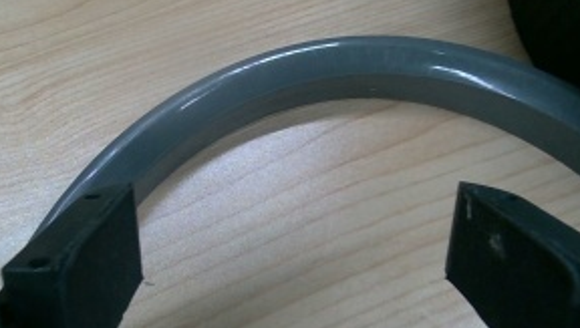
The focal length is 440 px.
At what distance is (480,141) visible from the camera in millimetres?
178

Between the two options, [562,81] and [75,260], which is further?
[562,81]

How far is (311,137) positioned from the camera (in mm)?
166

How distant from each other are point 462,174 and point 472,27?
0.239ft

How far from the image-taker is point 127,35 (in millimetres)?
171

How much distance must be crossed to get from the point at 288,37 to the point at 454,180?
8.6 centimetres

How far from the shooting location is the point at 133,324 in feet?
0.42

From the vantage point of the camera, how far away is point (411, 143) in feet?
0.56

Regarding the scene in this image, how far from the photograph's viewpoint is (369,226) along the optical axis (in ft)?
0.51

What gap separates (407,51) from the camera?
6.49 inches

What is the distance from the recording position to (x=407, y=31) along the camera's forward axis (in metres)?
0.20

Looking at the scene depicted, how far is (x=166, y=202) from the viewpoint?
0.15 m

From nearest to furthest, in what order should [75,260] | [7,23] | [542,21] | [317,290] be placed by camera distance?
1. [75,260]
2. [317,290]
3. [7,23]
4. [542,21]

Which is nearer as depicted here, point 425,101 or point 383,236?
point 383,236

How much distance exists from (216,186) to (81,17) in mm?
90

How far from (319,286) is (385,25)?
0.382ft

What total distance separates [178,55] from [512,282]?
13.9cm

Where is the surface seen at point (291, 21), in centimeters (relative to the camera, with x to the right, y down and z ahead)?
(0.0, -6.0, 18.7)

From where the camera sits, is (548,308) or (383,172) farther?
(383,172)

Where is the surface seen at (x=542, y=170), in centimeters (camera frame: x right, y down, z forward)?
(9.8, 0.3, 17.8)

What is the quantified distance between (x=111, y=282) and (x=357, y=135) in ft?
0.37

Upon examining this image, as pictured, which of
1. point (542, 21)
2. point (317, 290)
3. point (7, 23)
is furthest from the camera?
point (542, 21)

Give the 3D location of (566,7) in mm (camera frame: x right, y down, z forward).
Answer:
(105, -59, 178)
